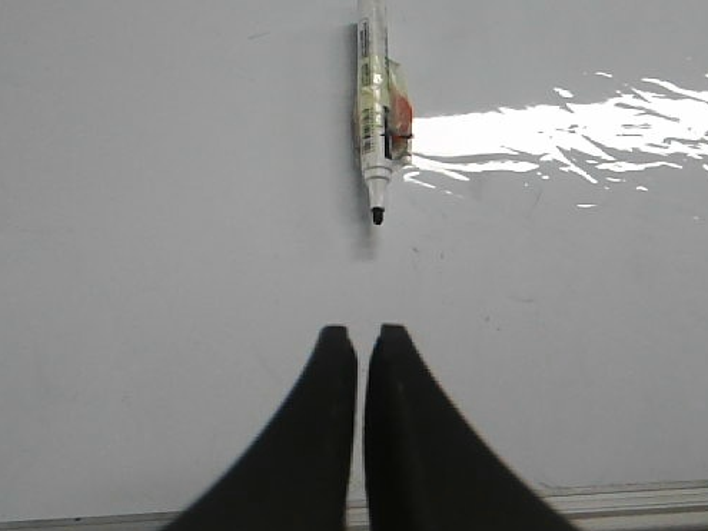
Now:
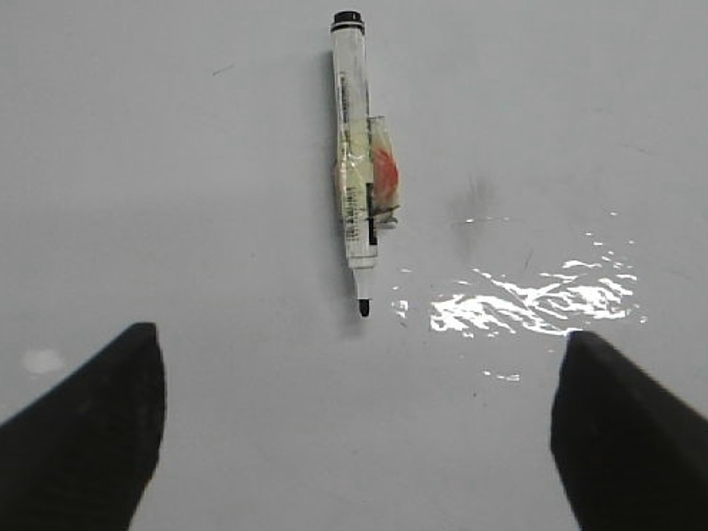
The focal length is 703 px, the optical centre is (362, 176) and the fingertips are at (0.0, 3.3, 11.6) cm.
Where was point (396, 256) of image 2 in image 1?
[412, 190]
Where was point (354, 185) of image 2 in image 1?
[371, 106]
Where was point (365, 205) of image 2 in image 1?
[381, 123]
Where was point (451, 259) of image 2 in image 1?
[466, 196]
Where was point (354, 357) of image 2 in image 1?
[366, 277]
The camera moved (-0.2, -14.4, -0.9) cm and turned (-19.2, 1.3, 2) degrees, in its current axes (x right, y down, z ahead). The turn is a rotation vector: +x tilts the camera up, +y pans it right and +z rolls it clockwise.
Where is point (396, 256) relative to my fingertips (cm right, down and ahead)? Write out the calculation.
In image 1: (412, 190)
Lens distortion: small
With the camera's turn undone = (412, 190) rotated by (19.2, -1.3, -2) degrees = (394, -55)
Disparity in y = -55 - 256 = -311 px
Pixels from centre = -55 - 176 = -231 px
Depth = (focal length * move down - pixels from centre * move ahead) / disparity = (703 * (-14.4) - (-231) * (-0.9)) / (-311) = (-10123.2 - 207.9) / (-311) = -10331.1 / (-311) = 33.2 cm
Right of the camera = (x - centre x) * depth / focal length = (396 - 362) * 33.2 / 703 = 1.6 cm
Down from the camera = (y - centre y) * depth / focal length = (256 - 176) * 33.2 / 703 = 3.8 cm
From the fingertips = (right, down, depth) - fingertips = (1.6, 3.8, 33.2) - (0.0, 3.3, 11.6) = (1.6, 0.5, 21.6) cm
Is that point where the fingertips would close? no
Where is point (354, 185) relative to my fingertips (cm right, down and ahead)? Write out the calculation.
In image 1: (371, 106)
Lens distortion: small
With the camera's turn undone = (371, 106) rotated by (19.2, -1.3, -2) degrees = (348, -150)
Disparity in y = -150 - 185 = -335 px
Pixels from centre = -150 - 176 = -326 px
Depth = (focal length * move down - pixels from centre * move ahead) / disparity = (703 * (-14.4) - (-326) * (-0.9)) / (-335) = (-10123.2 - 293.4) / (-335) = -10416.6 / (-335) = 31.1 cm
Right of the camera = (x - centre x) * depth / focal length = (354 - 362) * 31.1 / 703 = -0.4 cm
Down from the camera = (y - centre y) * depth / focal length = (185 - 176) * 31.1 / 703 = 0.4 cm
From the fingertips = (right, down, depth) - fingertips = (-0.4, 0.4, 31.1) - (0.0, 3.3, 11.6) = (-0.4, -2.9, 19.5) cm
Is that point where the fingertips would close? no
